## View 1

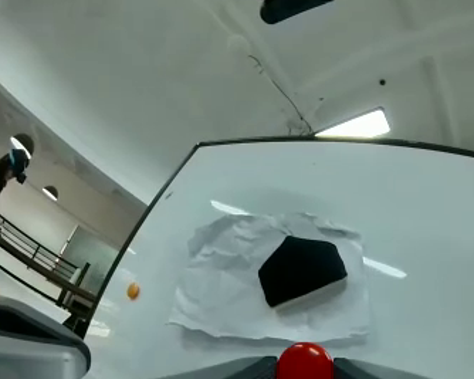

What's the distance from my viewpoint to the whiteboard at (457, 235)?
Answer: Looks like 20.1 cm.
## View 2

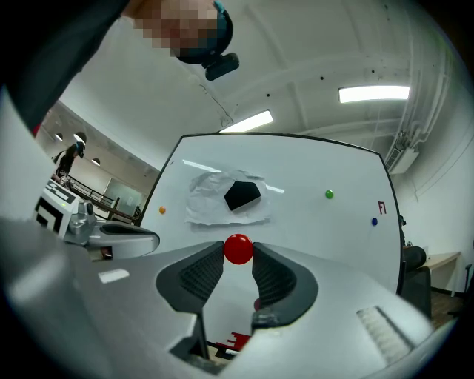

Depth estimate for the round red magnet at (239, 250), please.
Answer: Looks like 10.7 cm.
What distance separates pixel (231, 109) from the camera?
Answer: Close to 218.0 cm.
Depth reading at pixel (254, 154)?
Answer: Approximately 46.4 cm.
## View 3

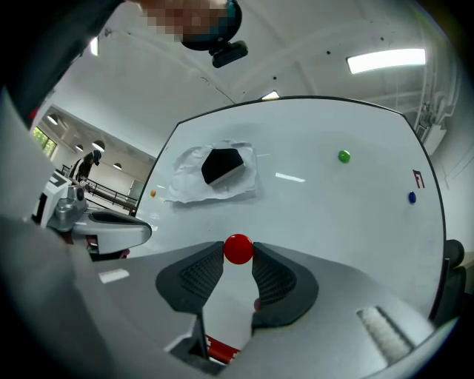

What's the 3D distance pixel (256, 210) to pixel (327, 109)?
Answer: They're about 41.5 cm apart.
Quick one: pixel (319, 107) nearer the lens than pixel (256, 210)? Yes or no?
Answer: No.
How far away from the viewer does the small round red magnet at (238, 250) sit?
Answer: That's 10.6 cm.
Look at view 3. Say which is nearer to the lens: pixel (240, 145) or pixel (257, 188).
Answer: pixel (257, 188)
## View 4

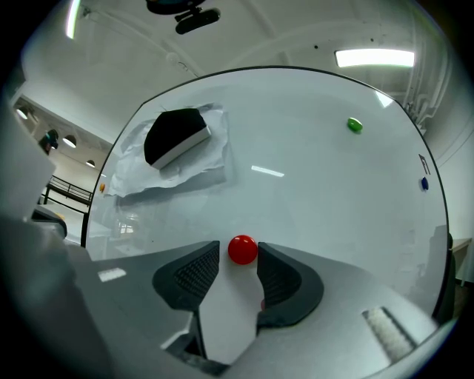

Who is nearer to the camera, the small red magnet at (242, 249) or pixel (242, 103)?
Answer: The small red magnet at (242, 249) is closest.
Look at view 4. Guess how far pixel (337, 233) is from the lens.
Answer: Roughly 9.2 cm from the viewpoint.
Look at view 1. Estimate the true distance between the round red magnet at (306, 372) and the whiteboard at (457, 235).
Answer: Best guess: 31.7 cm.
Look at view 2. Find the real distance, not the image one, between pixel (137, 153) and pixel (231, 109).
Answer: ~279.8 cm
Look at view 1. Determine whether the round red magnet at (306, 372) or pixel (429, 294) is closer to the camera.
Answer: The round red magnet at (306, 372), I think.
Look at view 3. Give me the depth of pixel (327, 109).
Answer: About 27.0 cm.
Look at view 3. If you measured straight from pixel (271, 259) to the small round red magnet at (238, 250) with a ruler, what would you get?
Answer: Estimated: 4.6 cm.
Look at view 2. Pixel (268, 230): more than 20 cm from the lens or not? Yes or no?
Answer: Yes.
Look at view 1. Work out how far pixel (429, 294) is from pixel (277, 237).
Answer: Best guess: 24.0 cm.
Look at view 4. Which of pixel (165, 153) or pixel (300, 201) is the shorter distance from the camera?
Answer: Pixel (300, 201) is nearer.
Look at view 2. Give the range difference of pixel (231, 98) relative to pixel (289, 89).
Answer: It's 42.4 cm deeper.
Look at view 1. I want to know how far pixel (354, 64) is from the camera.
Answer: I'd estimate 196.9 cm.
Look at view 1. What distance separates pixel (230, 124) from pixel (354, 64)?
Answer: Around 163.8 cm, point to point.
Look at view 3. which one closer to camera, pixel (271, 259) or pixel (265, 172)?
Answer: That would be pixel (271, 259).
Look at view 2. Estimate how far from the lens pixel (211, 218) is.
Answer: Roughly 35.7 cm.
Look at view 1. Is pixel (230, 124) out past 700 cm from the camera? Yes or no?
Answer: No.
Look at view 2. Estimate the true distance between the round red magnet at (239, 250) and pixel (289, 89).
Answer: Around 266.8 cm.
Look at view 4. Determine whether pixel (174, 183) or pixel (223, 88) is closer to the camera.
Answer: The nearer one is pixel (174, 183).
